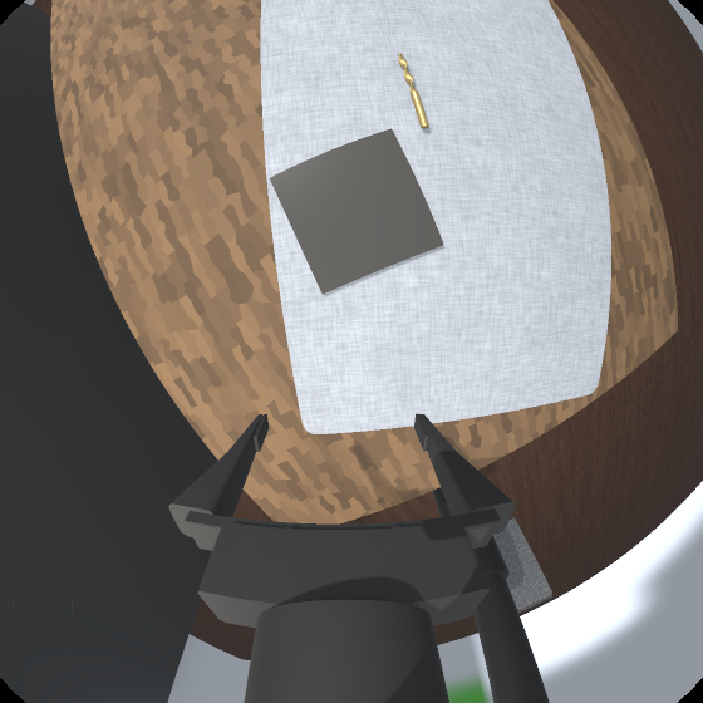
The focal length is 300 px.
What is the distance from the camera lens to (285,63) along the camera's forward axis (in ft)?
0.576

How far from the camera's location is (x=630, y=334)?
0.838ft

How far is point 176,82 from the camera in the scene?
6.82 inches

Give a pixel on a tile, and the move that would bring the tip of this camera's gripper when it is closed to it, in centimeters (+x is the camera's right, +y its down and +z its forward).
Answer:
(357, 210), offset (1.0, -15.3, 5.4)

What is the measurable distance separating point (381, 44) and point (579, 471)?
7.075ft

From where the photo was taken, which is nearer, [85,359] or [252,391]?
[252,391]

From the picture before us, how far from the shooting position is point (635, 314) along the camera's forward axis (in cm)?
24.7

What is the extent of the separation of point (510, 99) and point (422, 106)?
0.319 feet

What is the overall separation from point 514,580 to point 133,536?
177.8 centimetres

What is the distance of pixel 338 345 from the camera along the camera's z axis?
26.0 cm

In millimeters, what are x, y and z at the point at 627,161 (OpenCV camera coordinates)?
(323, -223, 189)

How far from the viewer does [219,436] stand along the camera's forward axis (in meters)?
0.292

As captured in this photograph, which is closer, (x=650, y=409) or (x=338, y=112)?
(x=338, y=112)

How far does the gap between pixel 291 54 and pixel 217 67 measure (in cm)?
7.4

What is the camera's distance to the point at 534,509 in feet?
4.882

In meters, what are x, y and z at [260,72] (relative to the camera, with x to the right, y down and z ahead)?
(-0.083, -0.255, 0.178)

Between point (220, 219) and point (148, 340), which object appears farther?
point (148, 340)

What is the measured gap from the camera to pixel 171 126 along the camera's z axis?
7.52 inches
